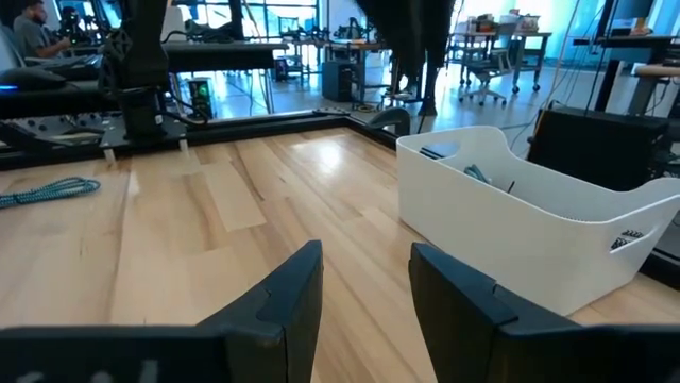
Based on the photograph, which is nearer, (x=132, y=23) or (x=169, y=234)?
(x=169, y=234)

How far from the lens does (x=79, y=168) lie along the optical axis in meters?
0.501

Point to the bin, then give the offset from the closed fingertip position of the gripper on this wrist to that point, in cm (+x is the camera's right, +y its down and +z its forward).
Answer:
(531, 214), offset (11.4, -0.5, 10.9)

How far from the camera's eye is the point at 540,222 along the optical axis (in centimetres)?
21.5

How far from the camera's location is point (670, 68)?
1.917m

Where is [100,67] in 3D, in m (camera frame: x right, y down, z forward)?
(-0.345, -0.183, 0.498)

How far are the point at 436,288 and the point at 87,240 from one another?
1.191 ft

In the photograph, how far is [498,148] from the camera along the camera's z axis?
0.386 metres

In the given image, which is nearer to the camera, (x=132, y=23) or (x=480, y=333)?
(x=480, y=333)

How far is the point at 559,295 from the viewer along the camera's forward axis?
22.8 centimetres

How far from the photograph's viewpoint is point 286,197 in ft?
1.376

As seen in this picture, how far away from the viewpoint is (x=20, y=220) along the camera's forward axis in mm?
365

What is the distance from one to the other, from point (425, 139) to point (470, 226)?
129mm

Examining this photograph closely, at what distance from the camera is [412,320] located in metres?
0.243

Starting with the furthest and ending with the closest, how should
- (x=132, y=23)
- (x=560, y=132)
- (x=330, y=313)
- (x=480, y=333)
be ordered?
(x=560, y=132) → (x=132, y=23) → (x=330, y=313) → (x=480, y=333)

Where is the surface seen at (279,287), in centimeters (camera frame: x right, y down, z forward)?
(-1.2, 2.0, 7.3)

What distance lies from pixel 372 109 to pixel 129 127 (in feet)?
12.958

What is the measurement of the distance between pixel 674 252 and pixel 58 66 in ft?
3.872
